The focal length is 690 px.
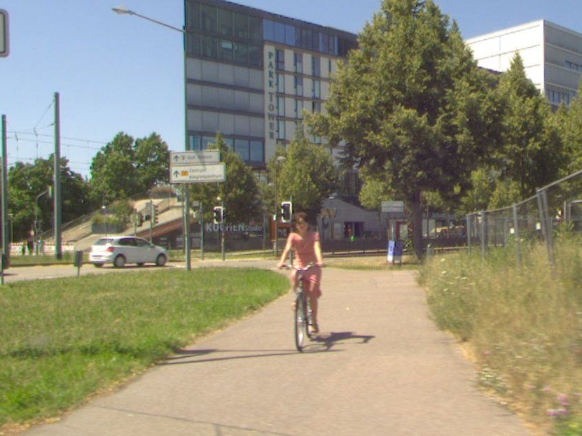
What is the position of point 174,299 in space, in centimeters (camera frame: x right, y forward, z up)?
(-245, 1531, -170)

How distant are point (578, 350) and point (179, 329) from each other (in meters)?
7.18

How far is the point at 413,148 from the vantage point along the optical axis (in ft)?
104

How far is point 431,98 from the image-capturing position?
34.7m

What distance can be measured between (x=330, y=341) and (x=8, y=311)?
6845 mm

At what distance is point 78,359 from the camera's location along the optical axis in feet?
26.9

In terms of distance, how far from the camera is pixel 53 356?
8346 millimetres

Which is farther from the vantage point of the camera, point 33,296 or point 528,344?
point 33,296

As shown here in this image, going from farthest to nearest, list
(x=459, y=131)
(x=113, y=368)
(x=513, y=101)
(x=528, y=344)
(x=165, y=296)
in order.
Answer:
(x=513, y=101)
(x=459, y=131)
(x=165, y=296)
(x=113, y=368)
(x=528, y=344)

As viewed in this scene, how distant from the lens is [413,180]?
31.0 metres

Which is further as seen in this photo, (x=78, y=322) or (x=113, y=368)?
(x=78, y=322)

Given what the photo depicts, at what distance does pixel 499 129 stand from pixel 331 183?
40162mm

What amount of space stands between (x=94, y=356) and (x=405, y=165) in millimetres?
24951

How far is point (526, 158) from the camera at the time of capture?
39.6 meters

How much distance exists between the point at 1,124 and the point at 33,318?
36.9 metres

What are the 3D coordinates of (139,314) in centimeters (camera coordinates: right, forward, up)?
(-260, 1250, -163)

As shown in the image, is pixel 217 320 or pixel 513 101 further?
pixel 513 101

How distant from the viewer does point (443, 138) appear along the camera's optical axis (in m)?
31.5

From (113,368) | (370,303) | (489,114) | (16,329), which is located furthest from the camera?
(489,114)

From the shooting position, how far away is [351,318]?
480 inches

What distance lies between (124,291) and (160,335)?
27.9 ft

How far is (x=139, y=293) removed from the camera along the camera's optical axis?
17795 millimetres

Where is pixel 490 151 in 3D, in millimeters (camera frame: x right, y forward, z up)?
(10567, 35354, 3390)
